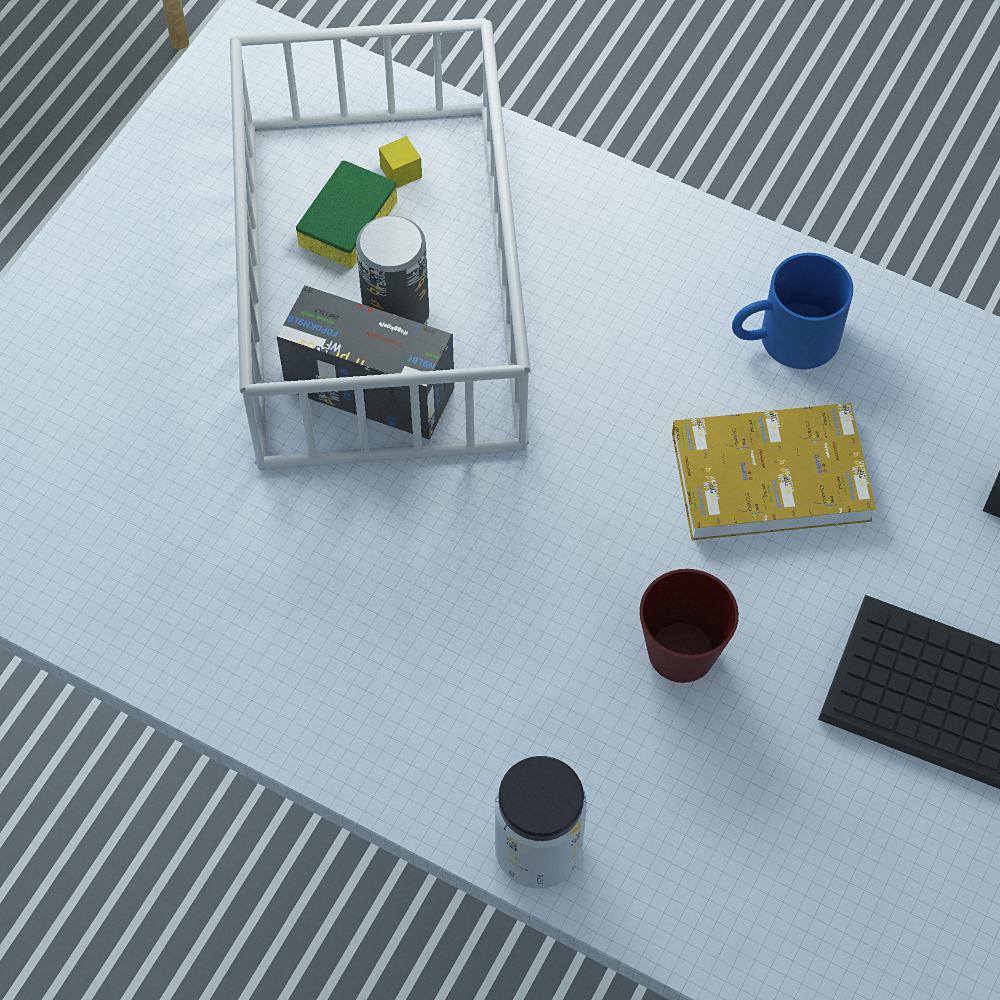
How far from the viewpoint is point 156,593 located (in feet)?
6.153

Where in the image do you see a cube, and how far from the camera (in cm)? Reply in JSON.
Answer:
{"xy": [400, 161], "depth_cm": 207.9}

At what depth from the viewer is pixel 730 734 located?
1.808 metres

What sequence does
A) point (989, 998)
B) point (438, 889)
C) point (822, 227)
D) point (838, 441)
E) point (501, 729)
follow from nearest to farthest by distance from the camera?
point (989, 998) → point (501, 729) → point (838, 441) → point (438, 889) → point (822, 227)

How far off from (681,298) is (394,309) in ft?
0.964

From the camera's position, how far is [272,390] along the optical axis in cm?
181.8

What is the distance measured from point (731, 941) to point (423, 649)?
379mm

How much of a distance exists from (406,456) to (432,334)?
0.399 feet

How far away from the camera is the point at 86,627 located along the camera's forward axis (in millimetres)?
1858

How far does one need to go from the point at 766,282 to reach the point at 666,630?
0.406 m

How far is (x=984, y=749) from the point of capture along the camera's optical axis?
70.20 inches

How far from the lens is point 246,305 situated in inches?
73.28

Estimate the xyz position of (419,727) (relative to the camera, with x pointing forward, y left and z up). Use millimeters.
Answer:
(1811, 72, -203)

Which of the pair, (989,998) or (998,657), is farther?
(998,657)

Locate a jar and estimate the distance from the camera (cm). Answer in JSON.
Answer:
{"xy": [539, 822], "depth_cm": 163.2}

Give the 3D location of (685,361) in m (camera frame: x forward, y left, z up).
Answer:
(2.000, -0.183, 0.136)

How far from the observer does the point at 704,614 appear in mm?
1835

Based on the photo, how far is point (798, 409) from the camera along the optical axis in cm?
194.4

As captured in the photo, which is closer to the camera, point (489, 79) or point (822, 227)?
point (489, 79)
